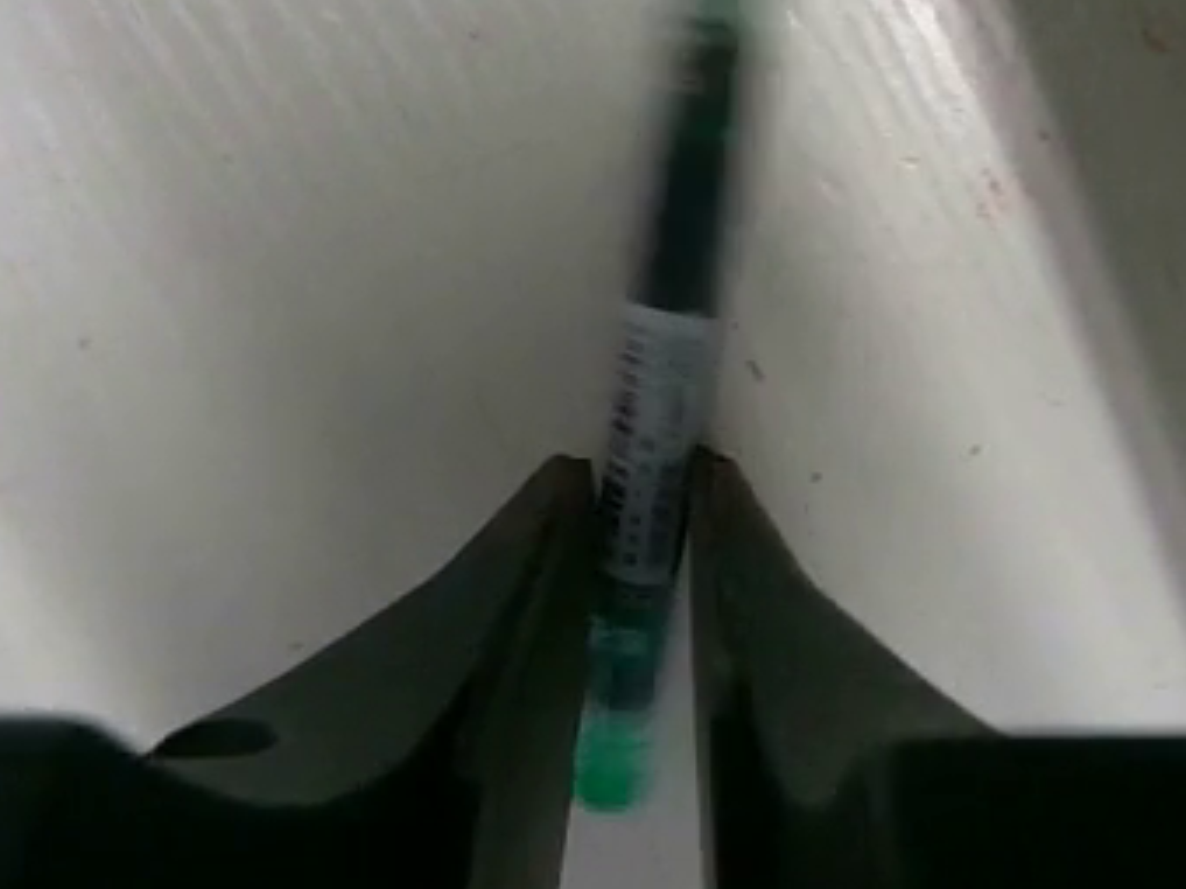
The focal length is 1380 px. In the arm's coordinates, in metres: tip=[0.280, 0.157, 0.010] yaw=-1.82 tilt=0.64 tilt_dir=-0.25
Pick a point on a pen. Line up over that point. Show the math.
Pen: at (666, 355)
Spot straight below the gripper: (639, 491)
Error right in the image ≈ 0.003 m
Error up in the image ≈ 0.017 m
Image right, in the arm's axes = (cos(yaw), sin(yaw)) = (cos(-1.82), sin(-1.82)) = (-0.247, -0.969)
Image up, in the arm's axes = (-sin(yaw), cos(yaw)) = (0.969, -0.247)
Move = error right × image right + error up × image up = 0.003 × (-0.247, -0.969) + 0.017 × (0.969, -0.247) = (0.016, -0.007) m
Target = tip + move = (0.280, 0.157) + (0.016, -0.007) = (0.296, 0.150) m
Length of the move = √(0.016² + (-0.007)²) = 0.017 m
Already lined up (within 0.02 m)? 0.017 < 0.02, so yes
